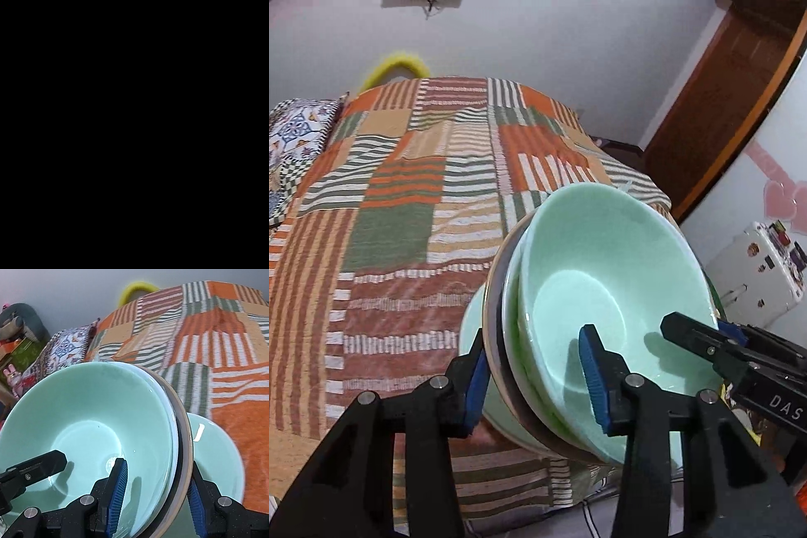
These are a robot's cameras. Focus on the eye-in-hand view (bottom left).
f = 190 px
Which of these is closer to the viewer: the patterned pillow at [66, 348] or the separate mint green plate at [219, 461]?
the separate mint green plate
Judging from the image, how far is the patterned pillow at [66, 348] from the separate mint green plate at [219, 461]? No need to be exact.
79 centimeters
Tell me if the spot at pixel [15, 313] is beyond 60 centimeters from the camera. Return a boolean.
true
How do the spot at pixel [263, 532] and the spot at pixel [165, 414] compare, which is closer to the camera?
the spot at pixel [263, 532]
